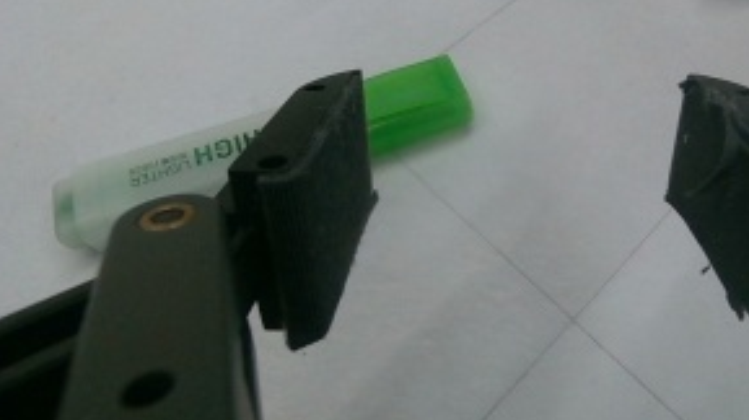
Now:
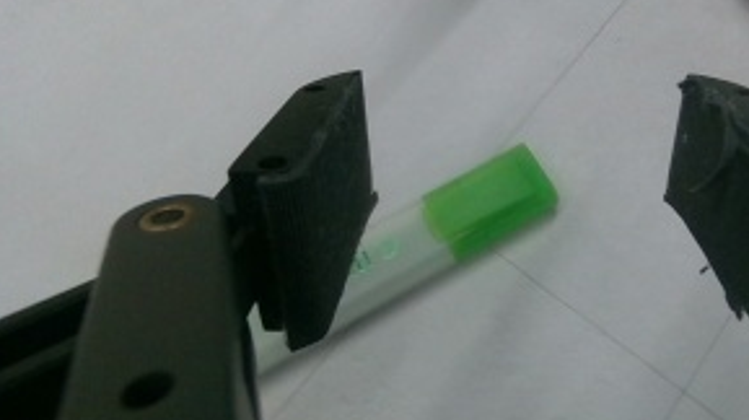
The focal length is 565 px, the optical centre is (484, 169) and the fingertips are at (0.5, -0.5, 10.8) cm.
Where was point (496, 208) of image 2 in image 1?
[403, 108]
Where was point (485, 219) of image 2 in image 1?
[391, 117]
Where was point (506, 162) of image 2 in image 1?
[425, 68]
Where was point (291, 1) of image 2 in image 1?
out of view
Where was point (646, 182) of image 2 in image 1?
[570, 115]
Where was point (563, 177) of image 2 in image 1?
[484, 97]
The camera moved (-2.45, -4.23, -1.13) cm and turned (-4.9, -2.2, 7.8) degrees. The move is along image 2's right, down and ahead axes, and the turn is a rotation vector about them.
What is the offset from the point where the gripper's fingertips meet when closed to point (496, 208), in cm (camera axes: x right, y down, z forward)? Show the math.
Match in image 1: (403, 108)
Lens distortion: small
Corrected for the turn = (403, 108) rotated by (4.9, 2.2, -7.8) degrees = (413, 69)
Shift in y = 69 − 208 = -139 px
Pixels from centre = 69 − 169 = -100 px
Depth = (focal length × move down − pixels from centre × move ahead) ÷ shift = (565 × (-4.23) − (-100) × (-1.13)) ÷ (-139) = (-2389.95 − 113) ÷ (-139) = -2502.95 ÷ (-139) = 18.0 cm
Right of the camera = (x − centre x) × depth ÷ focal length = (496 − 484) × 18.0 ÷ 565 = 0.4 cm
Down from the camera = (y − centre y) × depth ÷ focal length = (208 − 169) × 18.0 ÷ 565 = 1.2 cm
Offset = (right, down, depth) − fingertips = (0.4, 1.2, 18.0) − (0.5, -0.5, 10.8) = (-0.1, 1.7, 7.2) cm
Would closing now pinch that exact spot? no
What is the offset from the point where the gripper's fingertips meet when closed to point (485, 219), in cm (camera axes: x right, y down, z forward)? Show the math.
Match in image 1: (391, 117)
Lens distortion: small
Corrected for the turn = (391, 117) rotated by (4.9, 2.2, -7.8) degrees = (403, 80)
Shift in y = 80 − 219 = -139 px
Pixels from centre = 80 − 169 = -89 px
Depth = (focal length × move down − pixels from centre × move ahead) ÷ shift = (565 × (-4.23) − (-89) × (-1.13)) ÷ (-139) = (-2389.95 − 100.57) ÷ (-139) = -2490.52 ÷ (-139) = 17.9 cm
Right of the camera = (x − centre x) × depth ÷ focal length = (485 − 484) × 17.9 ÷ 565 = 0.0 cm
Down from the camera = (y − centre y) × depth ÷ focal length = (219 − 169) × 17.9 ÷ 565 = 1.6 cm
Offset = (right, down, depth) − fingertips = (0.0, 1.6, 17.9) − (0.5, -0.5, 10.8) = (-0.5, 2.1, 7.1) cm
Would closing now pinch that exact spot? no
